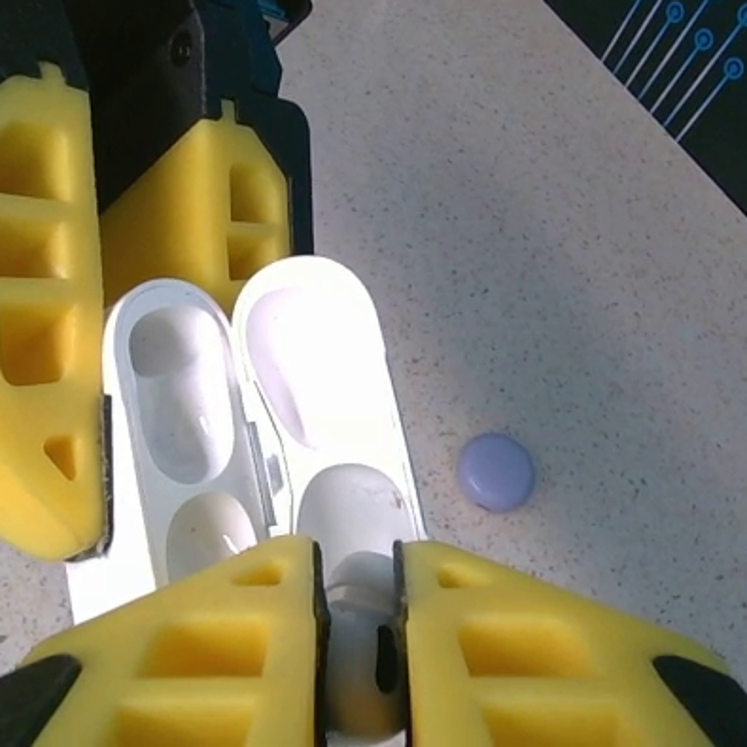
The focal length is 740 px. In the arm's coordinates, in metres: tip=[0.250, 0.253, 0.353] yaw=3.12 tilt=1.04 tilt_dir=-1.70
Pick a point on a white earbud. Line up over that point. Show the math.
White earbud: at (362, 672)
Spot straight below the gripper: (361, 575)
Gap right in the picture ≈ -0.001 m
Gap up in the picture ≈ -0.012 m
Picture right, in the arm's axes = (cos(yaw), sin(yaw)) = (cos(3.12), sin(3.12)) = (-1.000, 0.022)
Picture up, in the arm's axes = (-sin(yaw), cos(yaw)) = (-0.022, -1.000)
Move = gap right × picture right + gap up × picture up = -0.001 × (-1.000, 0.022) + (-0.012) × (-0.022, -1.000) = (0.001, 0.012) m
Goal = tip + move = (0.250, 0.253) + (0.001, 0.012) = (0.251, 0.265) m
Length of the move = √(0.001² + 0.012²) = 0.012 m
Already lined up (within 0.02 m)? 0.012 < 0.02, so yes
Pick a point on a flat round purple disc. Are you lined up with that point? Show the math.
Flat round purple disc: at (496, 471)
Spot straight below the gripper: (361, 575)
Gap right in the picture ≈ 0.149 m
Gap up in the picture ≈ 0.137 m
Picture right, in the arm's axes = (cos(yaw), sin(yaw)) = (cos(3.12), sin(3.12)) = (-1.000, 0.022)
Picture up, in the arm's axes = (-sin(yaw), cos(yaw)) = (-0.022, -1.000)
Move = gap right × picture right + gap up × picture up = 0.149 × (-1.000, 0.022) + 0.137 × (-0.022, -1.000) = (-0.152, -0.134) m
Goal = tip + move = (0.250, 0.253) + (-0.152, -0.134) = (0.098, 0.119) m
Length of the move = √((-0.152)² + (-0.134)²) = 0.203 m
Lined up (within 0.02 m)? 0.203 ≥ 0.02, so no
